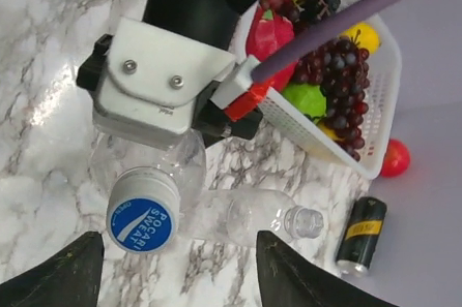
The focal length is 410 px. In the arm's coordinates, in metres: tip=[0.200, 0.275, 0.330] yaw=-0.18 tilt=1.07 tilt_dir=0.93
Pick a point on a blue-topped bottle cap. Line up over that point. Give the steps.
Blue-topped bottle cap: pixel (142, 221)
Going straight down, the gripper lands at: (127, 235)
Gap right in the image ≈ 0.003 m
Gap up in the image ≈ 0.007 m
Image right, in the arm's axes = (cos(yaw), sin(yaw)) = (cos(-0.18), sin(-0.18)) = (0.984, -0.179)
Image up, in the arm's axes = (-sin(yaw), cos(yaw)) = (0.179, 0.984)
Move = gap right · image right + gap up · image up = 0.003 · (0.984, -0.179) + 0.007 · (0.179, 0.984) = (0.004, 0.006) m
Goal = tip + move = (0.200, 0.275) + (0.004, 0.006) = (0.204, 0.281) m
Length of the move = √(0.004² + 0.006²) = 0.007 m
Lined up already (within 0.02 m)? 0.007 < 0.02, so yes
